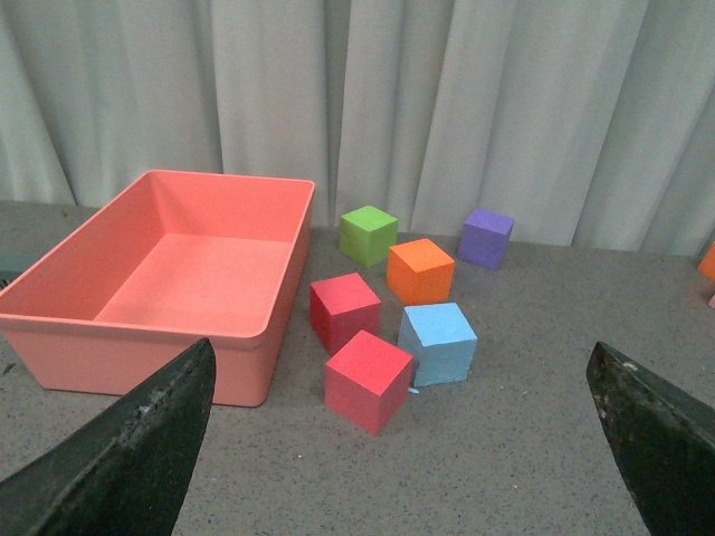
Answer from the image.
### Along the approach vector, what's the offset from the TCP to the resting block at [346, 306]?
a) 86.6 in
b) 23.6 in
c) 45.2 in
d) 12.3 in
d

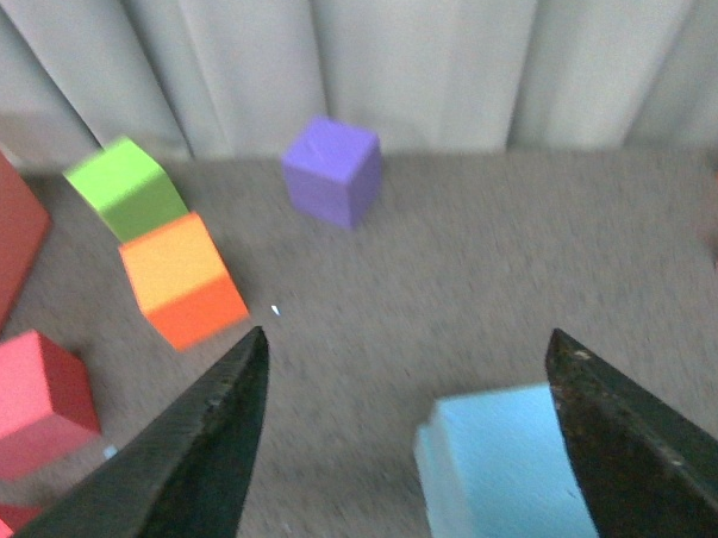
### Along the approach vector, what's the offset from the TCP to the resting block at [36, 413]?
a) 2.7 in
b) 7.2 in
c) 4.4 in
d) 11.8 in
c

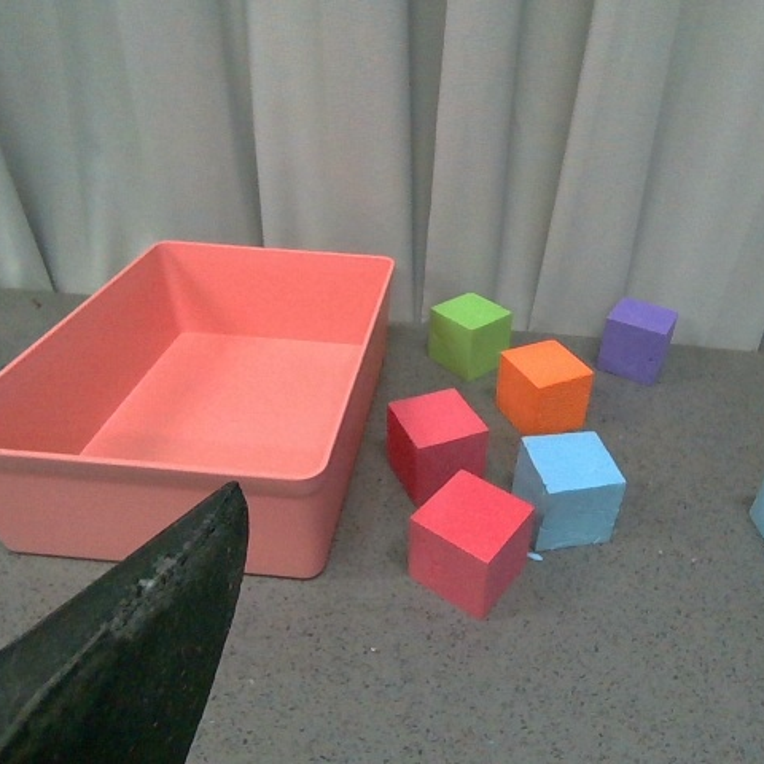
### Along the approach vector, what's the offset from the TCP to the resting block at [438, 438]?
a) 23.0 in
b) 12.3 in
b

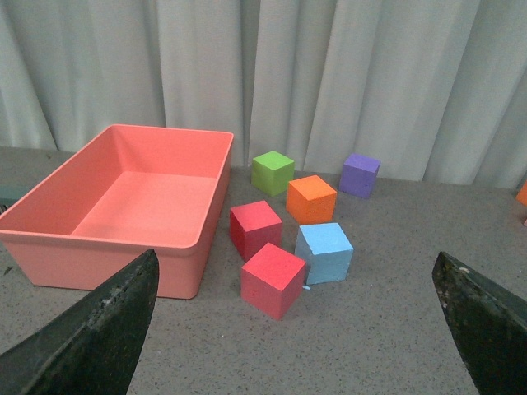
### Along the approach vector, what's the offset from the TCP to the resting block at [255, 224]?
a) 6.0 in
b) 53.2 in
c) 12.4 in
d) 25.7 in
c

